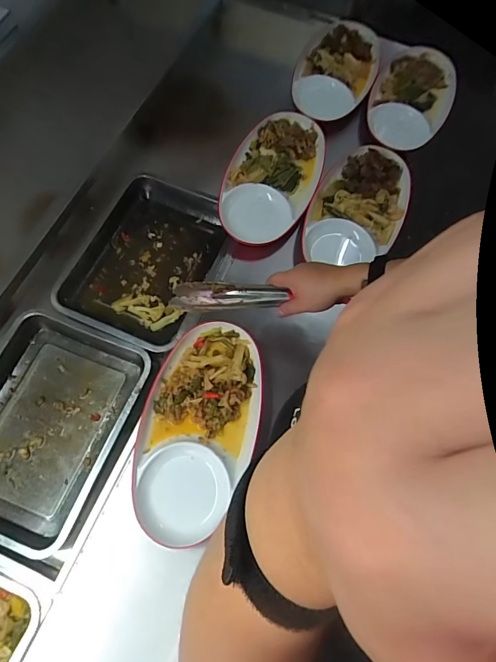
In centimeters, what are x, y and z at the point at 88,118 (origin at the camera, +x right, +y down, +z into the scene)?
(-43.7, -58.1, 112.9)

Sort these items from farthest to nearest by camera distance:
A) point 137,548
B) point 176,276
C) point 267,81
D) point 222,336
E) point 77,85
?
point 267,81 → point 77,85 → point 176,276 → point 222,336 → point 137,548

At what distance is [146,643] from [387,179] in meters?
0.922

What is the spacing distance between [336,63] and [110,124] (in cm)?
63.2

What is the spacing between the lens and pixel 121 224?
87.2 cm

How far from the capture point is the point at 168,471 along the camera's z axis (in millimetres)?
623

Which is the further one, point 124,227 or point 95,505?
point 124,227

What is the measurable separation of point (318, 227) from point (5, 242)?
0.608 metres

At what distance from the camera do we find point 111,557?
609 mm

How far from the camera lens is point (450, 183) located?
0.982m

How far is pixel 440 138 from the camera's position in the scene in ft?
3.015

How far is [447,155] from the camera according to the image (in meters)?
0.944

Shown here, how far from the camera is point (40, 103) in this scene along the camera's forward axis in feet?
3.444

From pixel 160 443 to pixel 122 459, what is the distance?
0.214ft

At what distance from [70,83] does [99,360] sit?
734mm

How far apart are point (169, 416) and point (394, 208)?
0.597m

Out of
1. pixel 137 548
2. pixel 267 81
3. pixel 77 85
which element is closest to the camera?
pixel 137 548

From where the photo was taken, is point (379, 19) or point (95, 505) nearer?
point (95, 505)

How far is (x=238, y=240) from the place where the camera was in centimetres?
79.0

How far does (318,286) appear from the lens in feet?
1.982

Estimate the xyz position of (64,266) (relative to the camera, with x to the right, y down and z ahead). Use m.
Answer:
(-0.368, -0.130, 0.830)

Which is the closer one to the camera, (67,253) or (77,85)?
(67,253)

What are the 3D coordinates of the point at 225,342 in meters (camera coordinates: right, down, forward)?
(-0.040, 0.021, 0.720)
